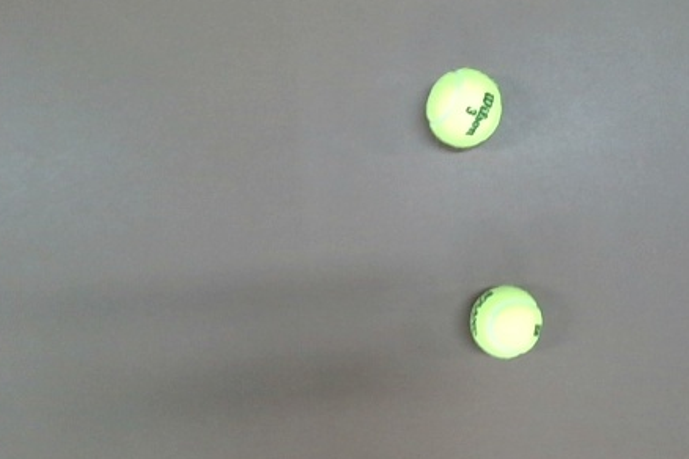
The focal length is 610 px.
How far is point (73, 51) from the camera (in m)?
0.571
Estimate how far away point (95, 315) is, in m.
0.615
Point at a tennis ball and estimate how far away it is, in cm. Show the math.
Location: (463, 106)
Opposite edges: (464, 68), (464, 148)
Apparent span = 148 - 68 = 80 px
Physical span ≈ 6.8 cm
Depth = focal length * physical span / apparent span = 610 * 6.8 / 80 = 51.9 cm
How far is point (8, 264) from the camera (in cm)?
60.6
